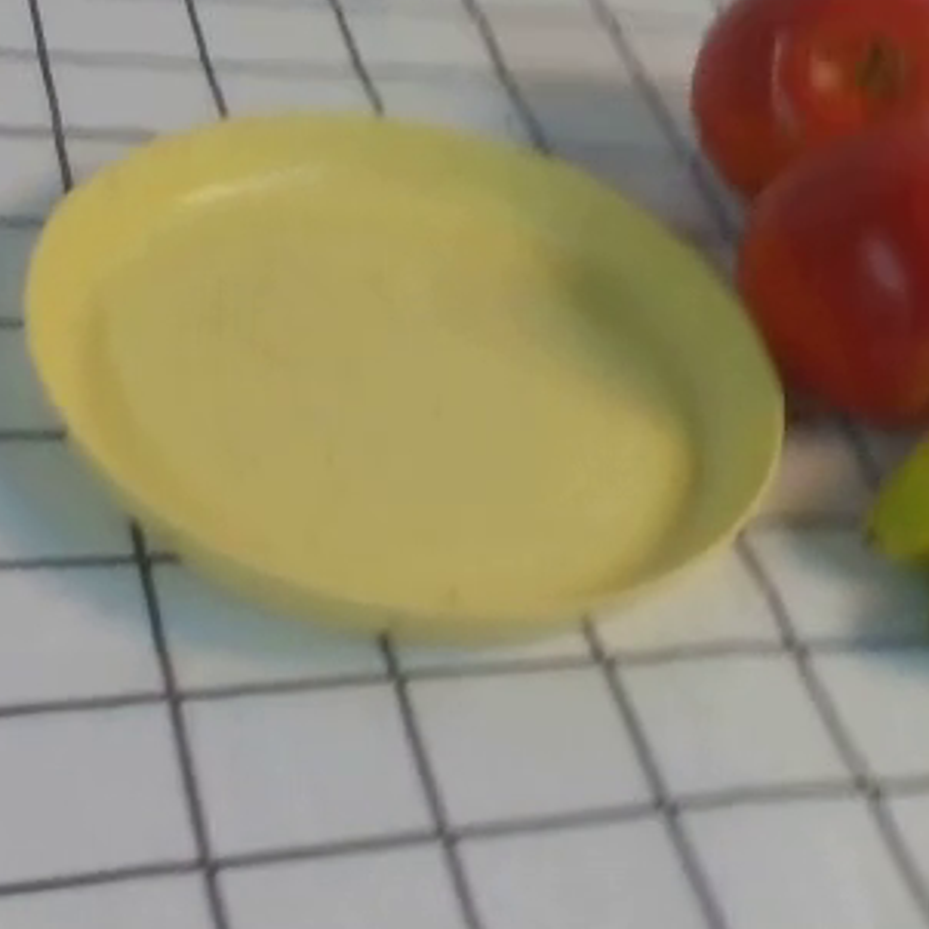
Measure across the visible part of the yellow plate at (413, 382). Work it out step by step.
True span ≈ 18.3 cm
Opposite edges: (28, 327), (781, 430)
Span in pixels = sqrt((781 - 28)^2 + (430 - 327)^2) = 760 px
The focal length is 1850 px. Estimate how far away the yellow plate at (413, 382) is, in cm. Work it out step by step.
Depth = focal length * true span / span in pixels = 1850 * 18.3 / 760 = 44.5 cm
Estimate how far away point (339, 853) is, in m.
0.36
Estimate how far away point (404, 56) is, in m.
0.57
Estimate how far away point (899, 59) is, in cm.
51.4
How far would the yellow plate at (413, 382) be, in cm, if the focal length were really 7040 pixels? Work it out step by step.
Depth = focal length * true span / span in pixels = 7040 * 18.3 / 760 = 169.5 cm
